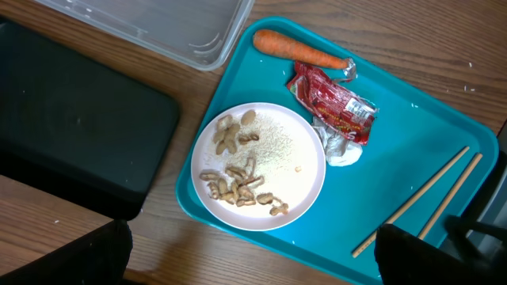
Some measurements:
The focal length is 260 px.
Which way should the end effector shift to line up with the red wrapper at (333, 103), left or right? Tell me briefly.
Answer:
Confirmed: right.
Tell me whether the carrot at (273, 43) is above or below the gripper axis in the wrist view, and how far. Tell me briefly.
Answer:
Nudge it 1.7 in up.
Say whether the teal tray at (421, 131) is less than 22 in from the pincer tips. (yes/no)
Answer:
Yes.
